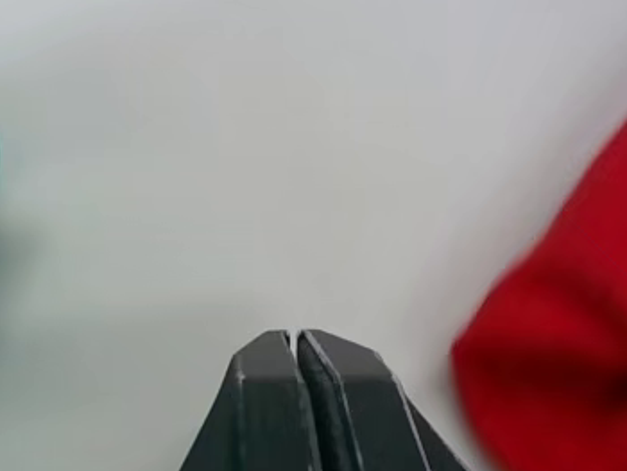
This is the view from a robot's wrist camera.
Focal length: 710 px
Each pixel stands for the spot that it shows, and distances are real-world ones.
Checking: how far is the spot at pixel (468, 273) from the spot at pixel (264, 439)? ~5.7cm
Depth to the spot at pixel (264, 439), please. ~6.5cm
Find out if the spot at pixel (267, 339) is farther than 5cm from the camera Yes
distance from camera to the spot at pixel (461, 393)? ~10.4cm
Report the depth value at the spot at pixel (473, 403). ~10.5cm
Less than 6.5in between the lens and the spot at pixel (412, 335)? Yes
